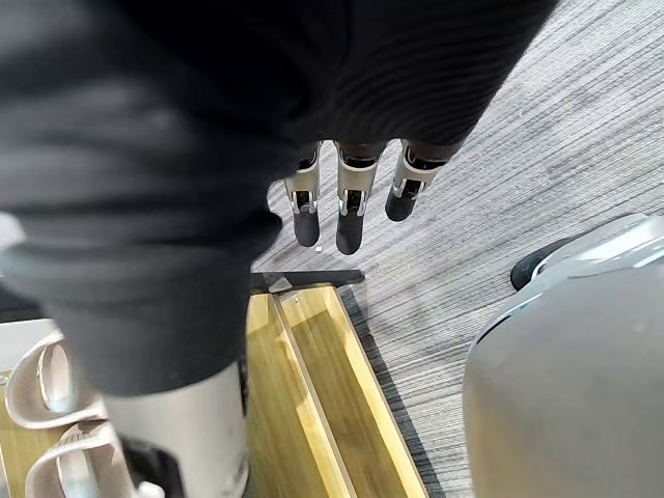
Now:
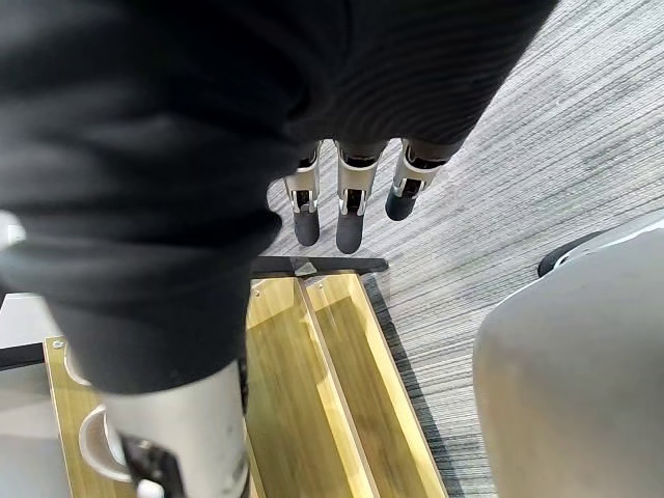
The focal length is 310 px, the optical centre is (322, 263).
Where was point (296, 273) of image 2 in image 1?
[270, 289]
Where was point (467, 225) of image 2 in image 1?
[440, 234]
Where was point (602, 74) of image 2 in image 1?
[561, 86]
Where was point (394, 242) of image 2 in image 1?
[370, 253]
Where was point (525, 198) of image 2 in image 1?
[494, 207]
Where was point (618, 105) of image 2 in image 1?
[578, 116]
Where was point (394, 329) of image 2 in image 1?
[373, 341]
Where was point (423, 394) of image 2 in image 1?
[405, 407]
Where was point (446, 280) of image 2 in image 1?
[422, 290]
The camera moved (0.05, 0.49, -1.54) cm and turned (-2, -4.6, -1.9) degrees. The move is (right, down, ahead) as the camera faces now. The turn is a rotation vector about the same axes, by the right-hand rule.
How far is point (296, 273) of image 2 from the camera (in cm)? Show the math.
Match in image 1: (270, 289)
Lens distortion: small
Corrected for the turn = (270, 289) rotated by (2, 4.6, 1.9) degrees = (295, 277)
Parallax in y = 277 − 273 = 4 px, too small to triangulate
Depth ≈ 46.8 cm
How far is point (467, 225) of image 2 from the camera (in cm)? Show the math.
Match in image 1: (440, 234)
Lens distortion: small
Corrected for the turn = (440, 234) rotated by (2, 4.6, 1.9) degrees = (471, 226)
Parallax in x = 471 − 467 = 4 px, too small to triangulate
Depth ≈ 55.3 cm
